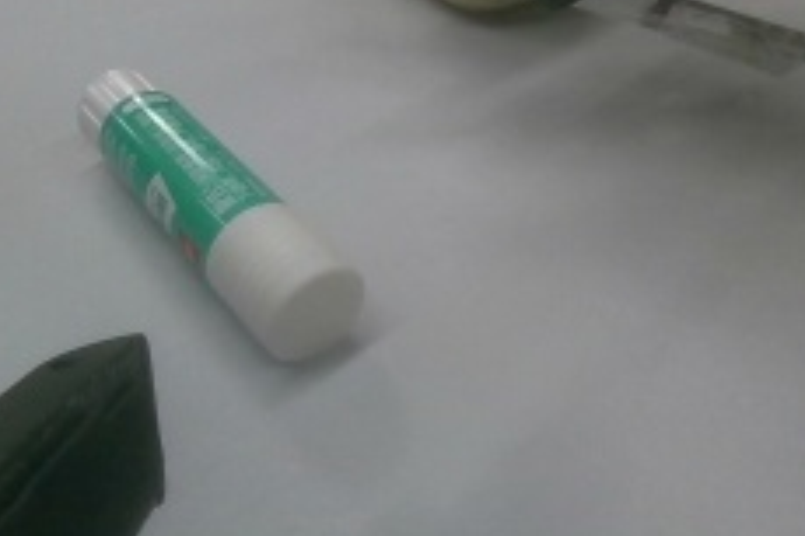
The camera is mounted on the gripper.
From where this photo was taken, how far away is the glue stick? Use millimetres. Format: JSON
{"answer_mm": 159}
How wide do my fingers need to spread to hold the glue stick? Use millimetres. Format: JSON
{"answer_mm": 22}
